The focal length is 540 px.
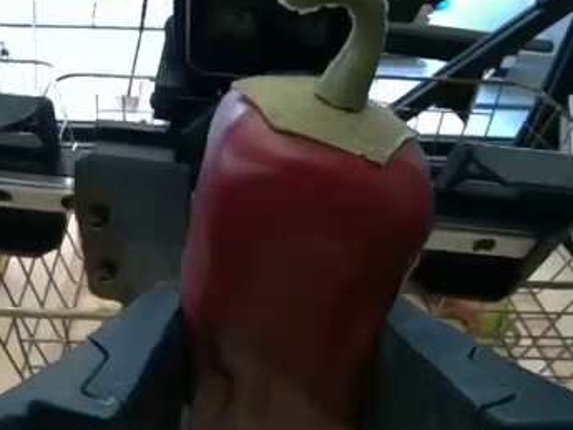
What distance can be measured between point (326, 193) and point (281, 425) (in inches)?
1.67

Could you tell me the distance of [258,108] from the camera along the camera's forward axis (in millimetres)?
74

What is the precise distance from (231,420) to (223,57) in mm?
94

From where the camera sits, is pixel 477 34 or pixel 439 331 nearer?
pixel 439 331

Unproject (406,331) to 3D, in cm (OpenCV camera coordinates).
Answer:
(1.7, 1.7, 8.2)

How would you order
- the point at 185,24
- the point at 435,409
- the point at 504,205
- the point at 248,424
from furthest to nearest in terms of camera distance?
the point at 504,205 > the point at 185,24 > the point at 248,424 > the point at 435,409

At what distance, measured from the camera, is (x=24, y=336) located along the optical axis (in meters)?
0.367

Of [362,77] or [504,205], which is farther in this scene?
[504,205]

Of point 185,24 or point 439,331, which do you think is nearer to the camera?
point 439,331

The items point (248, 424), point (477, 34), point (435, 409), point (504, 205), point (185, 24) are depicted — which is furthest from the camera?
point (477, 34)

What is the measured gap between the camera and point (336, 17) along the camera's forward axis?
5.54 inches

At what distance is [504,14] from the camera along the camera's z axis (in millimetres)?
909

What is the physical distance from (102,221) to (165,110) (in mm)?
35

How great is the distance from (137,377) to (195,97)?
9.7 cm

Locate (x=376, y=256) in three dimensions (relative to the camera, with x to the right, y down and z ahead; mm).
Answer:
(12, 6, 75)

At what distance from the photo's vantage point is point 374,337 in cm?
8.5

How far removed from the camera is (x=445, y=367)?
2.81 inches

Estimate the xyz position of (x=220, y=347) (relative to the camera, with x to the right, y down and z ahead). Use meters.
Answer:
(-0.011, 0.021, 0.084)

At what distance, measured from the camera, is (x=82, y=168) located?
0.440 ft

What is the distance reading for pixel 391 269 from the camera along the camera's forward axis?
77 mm

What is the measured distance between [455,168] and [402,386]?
87mm

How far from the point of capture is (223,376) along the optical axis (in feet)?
0.283

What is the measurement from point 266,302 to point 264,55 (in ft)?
0.282
